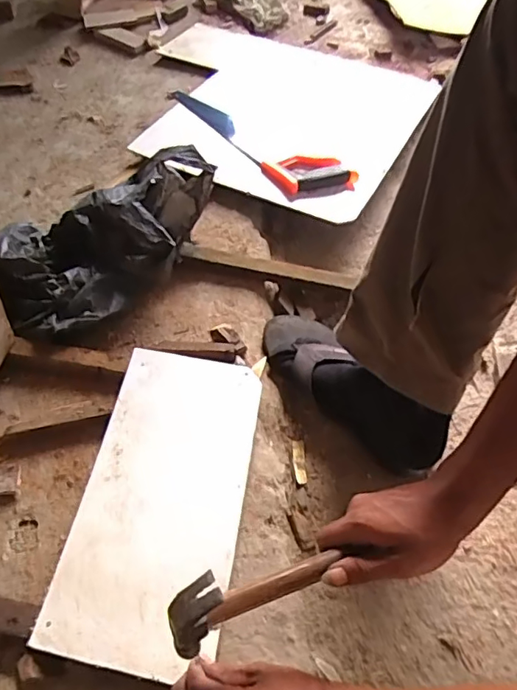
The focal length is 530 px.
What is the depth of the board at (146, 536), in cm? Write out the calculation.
Edges: (216, 360), (104, 669)
True size: about 36.4 cm
Size in pixels = sqrt((216 - 104)^2 + (669 - 360)^2) = 329 px
Distance = focal length * true size / size in pixels = 530 * 36.4 / 329 = 58.6 cm
